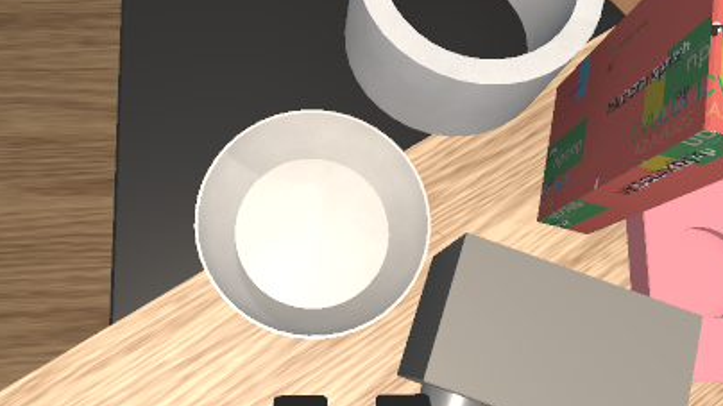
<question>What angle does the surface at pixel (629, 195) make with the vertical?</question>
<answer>~0°</answer>
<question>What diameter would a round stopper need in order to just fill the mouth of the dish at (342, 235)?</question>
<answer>~9 cm</answer>
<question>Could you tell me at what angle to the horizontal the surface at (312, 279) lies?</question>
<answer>~0°</answer>
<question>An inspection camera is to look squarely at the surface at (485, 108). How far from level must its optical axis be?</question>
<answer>~0°</answer>
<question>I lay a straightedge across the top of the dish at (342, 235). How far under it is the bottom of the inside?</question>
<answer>~2 cm</answer>
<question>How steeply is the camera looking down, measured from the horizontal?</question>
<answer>~73°</answer>
